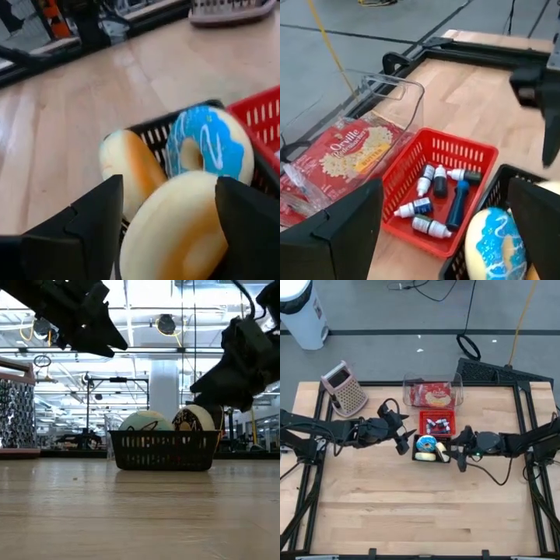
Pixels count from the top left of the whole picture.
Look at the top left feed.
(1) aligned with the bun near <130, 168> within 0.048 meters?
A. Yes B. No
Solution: A
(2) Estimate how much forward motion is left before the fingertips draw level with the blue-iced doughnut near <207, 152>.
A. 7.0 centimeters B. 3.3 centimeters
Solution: A
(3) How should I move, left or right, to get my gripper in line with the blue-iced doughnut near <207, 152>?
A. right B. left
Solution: A
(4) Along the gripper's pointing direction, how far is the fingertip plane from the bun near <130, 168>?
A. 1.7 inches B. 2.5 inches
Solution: B
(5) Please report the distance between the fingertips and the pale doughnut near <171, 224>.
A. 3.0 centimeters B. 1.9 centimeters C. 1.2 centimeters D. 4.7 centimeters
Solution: A
